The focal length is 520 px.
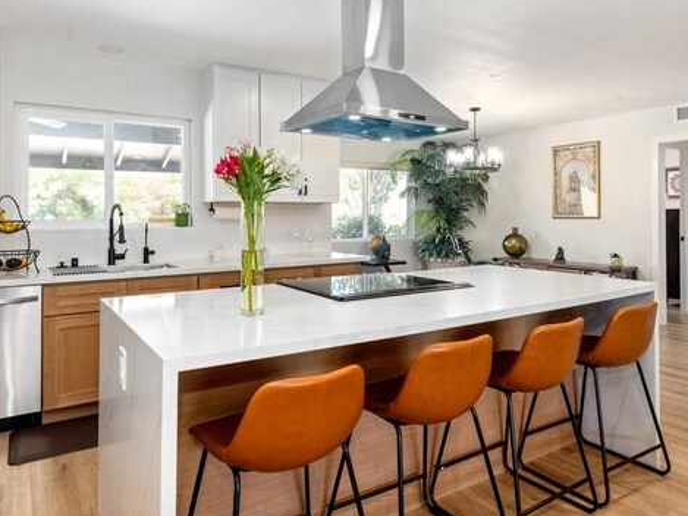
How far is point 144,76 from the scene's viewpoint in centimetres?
416

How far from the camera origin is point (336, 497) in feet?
7.17

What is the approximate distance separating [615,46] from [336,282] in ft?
9.22

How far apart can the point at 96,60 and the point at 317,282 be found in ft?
8.85

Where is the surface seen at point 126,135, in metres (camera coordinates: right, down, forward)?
(-1.77, -1.00, 4.20)

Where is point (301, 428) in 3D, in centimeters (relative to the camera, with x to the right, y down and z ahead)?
(-12, 48, 149)

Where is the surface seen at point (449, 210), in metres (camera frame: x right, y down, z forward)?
(1.54, -0.70, 7.48)

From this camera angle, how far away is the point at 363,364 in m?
2.23

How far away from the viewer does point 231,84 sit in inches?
165

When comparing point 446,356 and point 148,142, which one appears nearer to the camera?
point 446,356

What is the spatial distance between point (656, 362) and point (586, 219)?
14.0 feet

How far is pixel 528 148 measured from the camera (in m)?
7.25

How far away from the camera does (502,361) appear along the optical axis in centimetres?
238

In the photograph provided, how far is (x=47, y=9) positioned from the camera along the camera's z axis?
3051 millimetres

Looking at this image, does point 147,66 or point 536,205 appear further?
point 536,205

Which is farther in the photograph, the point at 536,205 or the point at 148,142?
the point at 536,205

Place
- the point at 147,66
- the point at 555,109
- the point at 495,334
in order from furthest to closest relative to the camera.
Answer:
the point at 555,109 → the point at 147,66 → the point at 495,334

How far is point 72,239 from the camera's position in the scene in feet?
12.9

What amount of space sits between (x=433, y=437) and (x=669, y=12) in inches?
115

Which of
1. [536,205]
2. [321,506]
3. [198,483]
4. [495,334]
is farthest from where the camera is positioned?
[536,205]

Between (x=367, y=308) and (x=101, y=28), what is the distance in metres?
2.71

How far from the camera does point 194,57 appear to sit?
3997mm

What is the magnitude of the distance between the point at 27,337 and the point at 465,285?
262 cm
